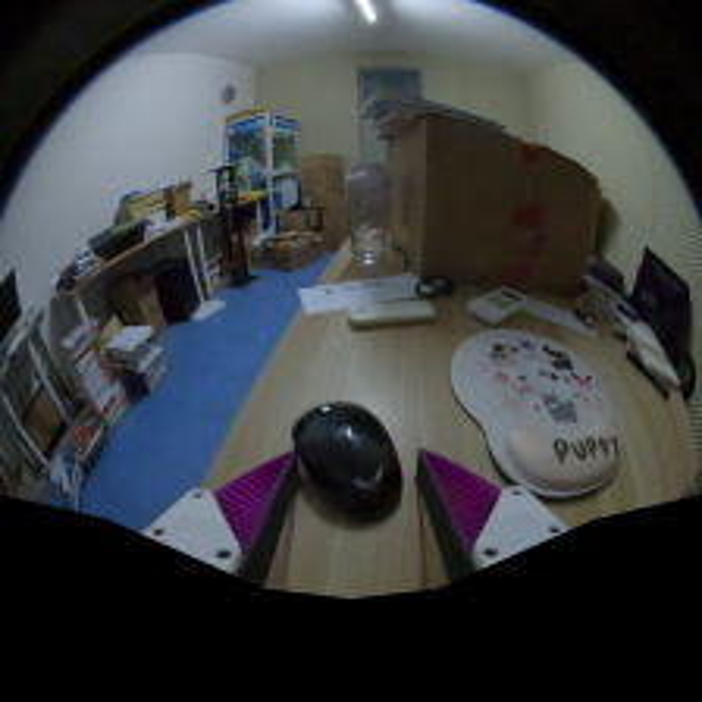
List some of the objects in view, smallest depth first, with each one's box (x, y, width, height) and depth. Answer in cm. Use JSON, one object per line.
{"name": "black computer mouse", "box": [291, 401, 110, 116], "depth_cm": 17.1}
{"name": "mouse pad", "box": [451, 329, 170, 169], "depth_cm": 22.4}
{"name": "white remote control", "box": [348, 301, 88, 25], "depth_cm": 37.1}
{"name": "white calculator", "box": [467, 288, 59, 38], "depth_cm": 38.4}
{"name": "large cardboard box", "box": [385, 116, 214, 179], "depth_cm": 38.4}
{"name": "white paper sheet", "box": [523, 298, 76, 40], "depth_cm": 41.9}
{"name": "white paper sheet", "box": [298, 273, 122, 40], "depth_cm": 44.9}
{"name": "clear plastic bottle", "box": [345, 163, 44, 100], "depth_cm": 46.5}
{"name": "book stack", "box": [107, 326, 59, 72], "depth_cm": 109.8}
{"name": "small cardboard box", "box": [107, 273, 59, 65], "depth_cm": 145.9}
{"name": "small cardboard box", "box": [163, 182, 28, 37], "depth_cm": 173.0}
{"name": "large cardboard box", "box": [263, 232, 60, 41], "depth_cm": 257.8}
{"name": "small cardboard box", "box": [298, 154, 47, 50], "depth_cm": 273.2}
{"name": "large cardboard box", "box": [320, 194, 28, 57], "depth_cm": 292.3}

